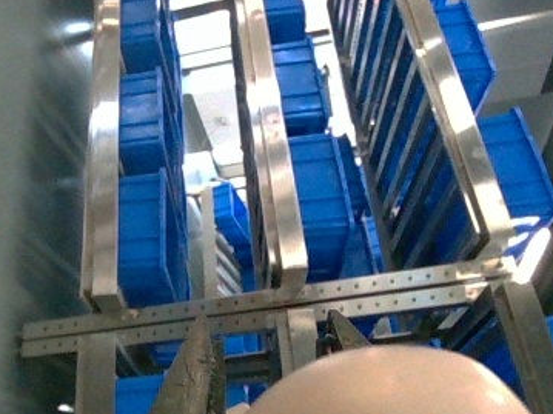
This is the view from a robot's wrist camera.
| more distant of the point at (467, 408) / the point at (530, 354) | the point at (530, 354) |
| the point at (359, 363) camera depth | 0.07 m |
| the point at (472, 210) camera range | 1.74 m |
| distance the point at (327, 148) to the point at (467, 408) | 1.87 m |
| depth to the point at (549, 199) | 1.73 m |
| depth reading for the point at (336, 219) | 1.80 m |
